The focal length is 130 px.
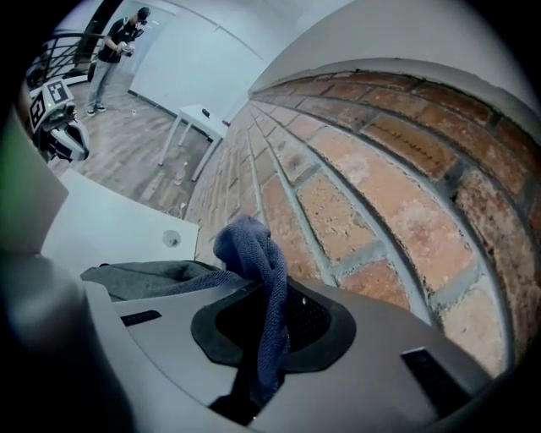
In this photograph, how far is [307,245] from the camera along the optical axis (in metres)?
0.131

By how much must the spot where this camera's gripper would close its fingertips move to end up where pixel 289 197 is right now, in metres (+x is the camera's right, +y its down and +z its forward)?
(0.025, -0.078, 0.070)

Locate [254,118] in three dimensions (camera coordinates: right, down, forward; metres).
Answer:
(-0.117, -0.517, 0.587)

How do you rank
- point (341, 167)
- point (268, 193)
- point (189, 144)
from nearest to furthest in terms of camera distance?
1. point (341, 167)
2. point (268, 193)
3. point (189, 144)

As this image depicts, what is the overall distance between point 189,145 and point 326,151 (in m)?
2.811

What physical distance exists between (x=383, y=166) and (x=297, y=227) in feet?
0.368

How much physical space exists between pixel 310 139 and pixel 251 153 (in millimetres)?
226

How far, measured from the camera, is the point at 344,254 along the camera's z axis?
0.333ft

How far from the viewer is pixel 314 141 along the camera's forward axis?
0.598 ft

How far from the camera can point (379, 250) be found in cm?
8.3

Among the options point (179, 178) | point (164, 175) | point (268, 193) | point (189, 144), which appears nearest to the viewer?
point (268, 193)

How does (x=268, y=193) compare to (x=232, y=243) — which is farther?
(x=268, y=193)

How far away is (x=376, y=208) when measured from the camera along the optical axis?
0.095 m

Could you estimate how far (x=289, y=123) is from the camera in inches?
10.61

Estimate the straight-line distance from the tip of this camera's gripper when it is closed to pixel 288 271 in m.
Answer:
0.035

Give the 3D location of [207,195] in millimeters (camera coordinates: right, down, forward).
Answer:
(-340, -95, 581)

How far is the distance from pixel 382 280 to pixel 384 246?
0.026 meters

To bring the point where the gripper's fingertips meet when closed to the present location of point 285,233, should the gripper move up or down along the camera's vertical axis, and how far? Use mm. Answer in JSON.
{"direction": "up", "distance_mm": 30}

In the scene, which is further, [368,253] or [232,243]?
[232,243]

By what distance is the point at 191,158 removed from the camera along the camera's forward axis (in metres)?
1.832

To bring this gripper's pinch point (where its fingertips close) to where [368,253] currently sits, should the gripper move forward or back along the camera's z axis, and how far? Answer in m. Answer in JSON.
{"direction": "back", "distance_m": 0.019}

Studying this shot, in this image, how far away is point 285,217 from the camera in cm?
16.8

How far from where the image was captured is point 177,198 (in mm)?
1279

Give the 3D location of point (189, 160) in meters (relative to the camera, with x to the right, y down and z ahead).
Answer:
(-1.431, -0.905, 1.777)

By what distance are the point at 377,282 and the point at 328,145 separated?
17.2 cm

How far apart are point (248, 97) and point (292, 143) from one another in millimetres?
3148
